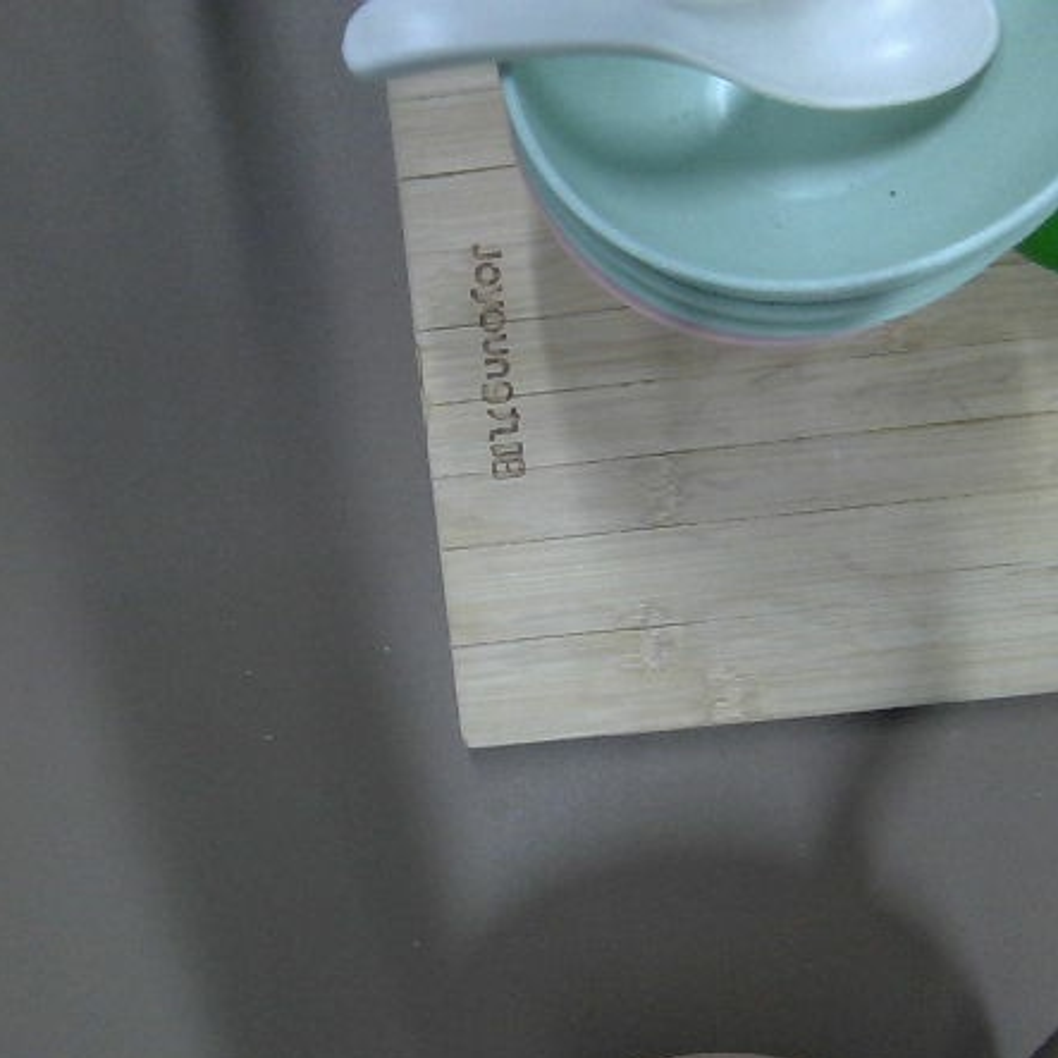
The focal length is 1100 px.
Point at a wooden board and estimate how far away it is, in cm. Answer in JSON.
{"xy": [872, 519], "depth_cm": 33.5}
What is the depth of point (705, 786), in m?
0.363
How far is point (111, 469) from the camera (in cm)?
36.1
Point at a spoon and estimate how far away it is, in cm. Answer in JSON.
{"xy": [817, 53], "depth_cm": 25.3}
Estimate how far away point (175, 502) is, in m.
0.361
